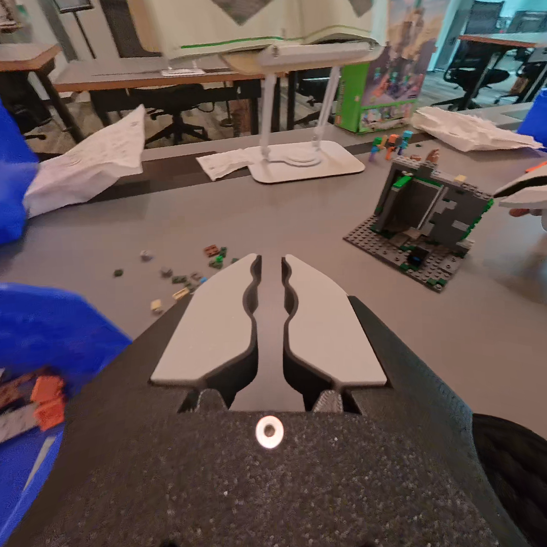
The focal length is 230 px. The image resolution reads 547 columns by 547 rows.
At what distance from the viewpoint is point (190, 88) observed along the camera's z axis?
4.683 ft

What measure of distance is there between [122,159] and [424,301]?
44.0 centimetres

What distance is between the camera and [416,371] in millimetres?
67

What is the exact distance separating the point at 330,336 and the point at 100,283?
11.23 inches

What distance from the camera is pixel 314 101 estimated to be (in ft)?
7.223

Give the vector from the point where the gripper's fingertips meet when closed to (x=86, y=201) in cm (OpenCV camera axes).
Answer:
(-29.9, -10.6, 22.6)

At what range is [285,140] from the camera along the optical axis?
0.557 meters

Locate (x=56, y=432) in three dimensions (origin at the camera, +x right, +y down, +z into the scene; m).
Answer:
(-0.159, 0.116, 0.168)

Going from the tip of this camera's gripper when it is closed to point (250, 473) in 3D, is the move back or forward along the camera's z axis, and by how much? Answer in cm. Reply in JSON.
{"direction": "back", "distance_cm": 10.1}

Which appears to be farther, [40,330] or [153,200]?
[153,200]

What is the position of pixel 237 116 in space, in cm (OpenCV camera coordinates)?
(-24.4, -105.3, 154.1)

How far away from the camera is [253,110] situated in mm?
1782

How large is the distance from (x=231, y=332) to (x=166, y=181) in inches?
16.91

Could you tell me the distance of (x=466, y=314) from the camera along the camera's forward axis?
0.786 ft

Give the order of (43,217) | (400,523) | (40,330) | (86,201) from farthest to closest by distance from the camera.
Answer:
(86,201), (43,217), (40,330), (400,523)

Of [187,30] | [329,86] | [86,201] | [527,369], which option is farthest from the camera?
[329,86]

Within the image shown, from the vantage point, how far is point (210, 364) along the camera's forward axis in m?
0.067

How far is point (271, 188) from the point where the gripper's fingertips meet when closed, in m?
0.297

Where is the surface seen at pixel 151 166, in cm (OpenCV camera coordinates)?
(-24.2, -21.2, 45.5)

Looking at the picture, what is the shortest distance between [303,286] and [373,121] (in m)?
0.661

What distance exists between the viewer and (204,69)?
53.61 inches

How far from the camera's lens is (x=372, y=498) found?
41mm

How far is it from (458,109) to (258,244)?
3.681m

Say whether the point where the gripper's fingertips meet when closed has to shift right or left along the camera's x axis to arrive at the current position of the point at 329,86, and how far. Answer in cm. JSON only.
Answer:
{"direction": "right", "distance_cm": 10.8}

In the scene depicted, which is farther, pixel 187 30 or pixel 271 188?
pixel 271 188

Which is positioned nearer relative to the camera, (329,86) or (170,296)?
(170,296)

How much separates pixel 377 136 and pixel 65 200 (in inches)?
26.26
